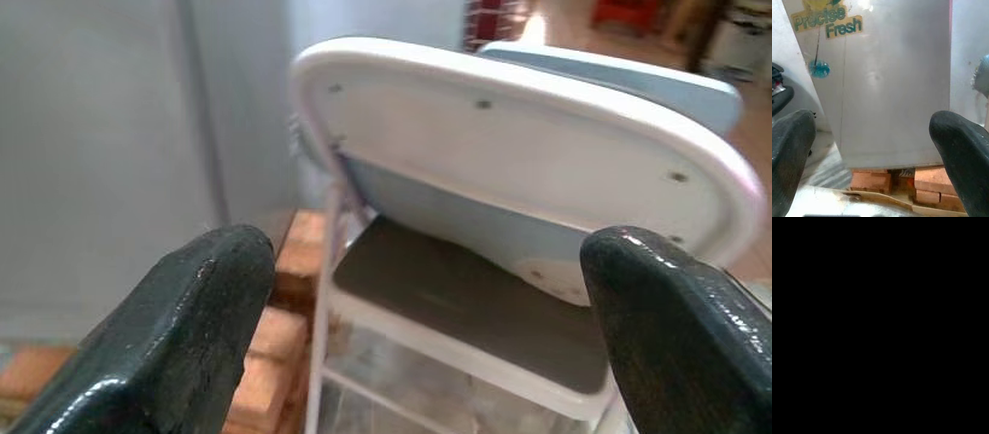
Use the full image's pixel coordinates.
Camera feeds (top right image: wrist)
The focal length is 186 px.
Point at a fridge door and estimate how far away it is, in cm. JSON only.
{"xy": [893, 81], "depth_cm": 62.6}
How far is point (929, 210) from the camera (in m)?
0.812
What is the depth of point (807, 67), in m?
0.647
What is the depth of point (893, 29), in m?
0.541
